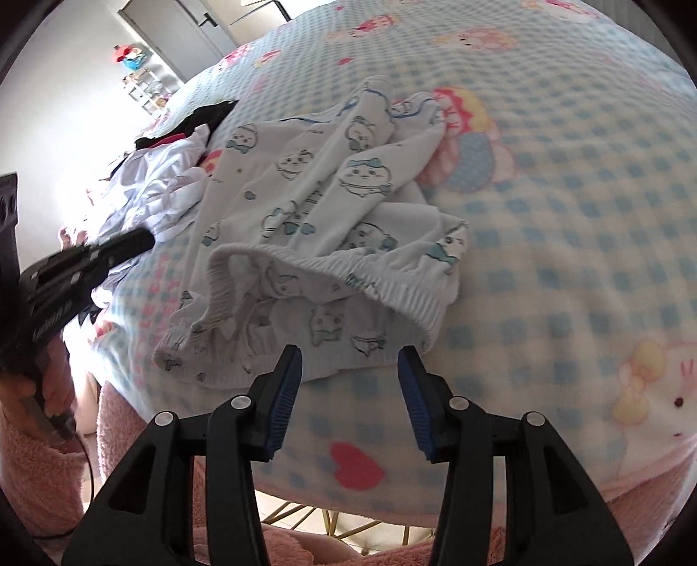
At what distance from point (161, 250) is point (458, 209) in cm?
37.5

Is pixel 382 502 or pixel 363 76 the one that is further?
pixel 363 76

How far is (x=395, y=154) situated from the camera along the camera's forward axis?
18.4 centimetres

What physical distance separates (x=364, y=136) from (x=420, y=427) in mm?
217

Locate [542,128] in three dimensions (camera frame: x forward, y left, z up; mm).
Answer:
(167, -181, 143)

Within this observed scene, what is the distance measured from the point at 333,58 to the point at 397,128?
36.1 cm

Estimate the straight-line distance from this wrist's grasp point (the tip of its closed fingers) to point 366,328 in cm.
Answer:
2.9

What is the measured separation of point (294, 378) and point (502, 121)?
0.906ft

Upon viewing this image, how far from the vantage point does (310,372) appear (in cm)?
16.2

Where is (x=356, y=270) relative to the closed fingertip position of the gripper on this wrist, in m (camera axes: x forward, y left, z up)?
(0.001, -0.003, 0.042)

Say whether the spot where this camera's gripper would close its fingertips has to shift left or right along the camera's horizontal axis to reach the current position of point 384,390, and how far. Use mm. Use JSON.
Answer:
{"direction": "right", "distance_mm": 21}

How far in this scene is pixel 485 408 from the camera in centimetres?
12.0

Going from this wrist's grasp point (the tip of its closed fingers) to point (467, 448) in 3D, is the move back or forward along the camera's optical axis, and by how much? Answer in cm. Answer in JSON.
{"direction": "back", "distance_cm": 7.4}

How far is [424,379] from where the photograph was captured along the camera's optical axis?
0.087 meters

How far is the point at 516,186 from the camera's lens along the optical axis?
16.1cm

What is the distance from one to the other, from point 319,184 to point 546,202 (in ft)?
0.564

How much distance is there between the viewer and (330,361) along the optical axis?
0.521 feet

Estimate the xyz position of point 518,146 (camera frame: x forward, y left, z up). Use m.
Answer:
(0.174, -0.149, 0.119)

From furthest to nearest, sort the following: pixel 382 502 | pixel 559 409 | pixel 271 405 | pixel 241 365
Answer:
1. pixel 241 365
2. pixel 382 502
3. pixel 559 409
4. pixel 271 405

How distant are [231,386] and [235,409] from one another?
0.431 feet

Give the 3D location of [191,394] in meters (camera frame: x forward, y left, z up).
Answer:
(0.203, 0.145, -0.104)

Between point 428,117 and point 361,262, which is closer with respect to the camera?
point 361,262

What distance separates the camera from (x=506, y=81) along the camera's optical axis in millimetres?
215

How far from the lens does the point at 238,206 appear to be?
236mm

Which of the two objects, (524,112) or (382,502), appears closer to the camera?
(382,502)

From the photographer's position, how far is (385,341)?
149 mm

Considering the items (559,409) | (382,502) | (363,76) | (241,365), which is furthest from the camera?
(363,76)
